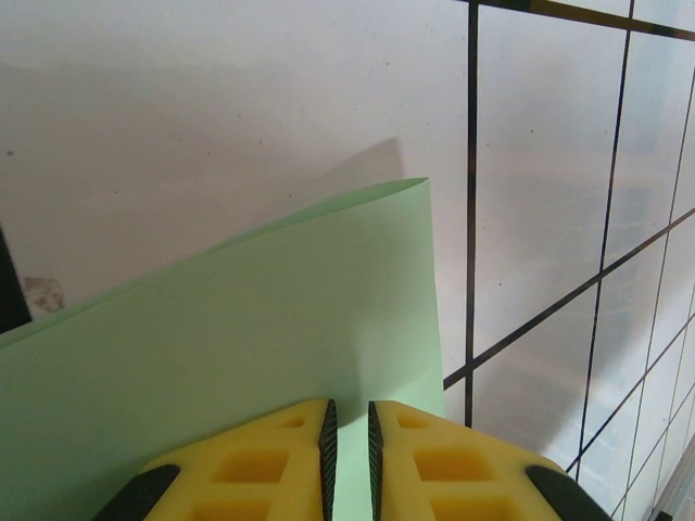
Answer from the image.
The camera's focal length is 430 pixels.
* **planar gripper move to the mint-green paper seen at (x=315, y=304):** left: 7 millimeters; up: 28 millimeters
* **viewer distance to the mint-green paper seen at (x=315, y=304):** 83 millimeters
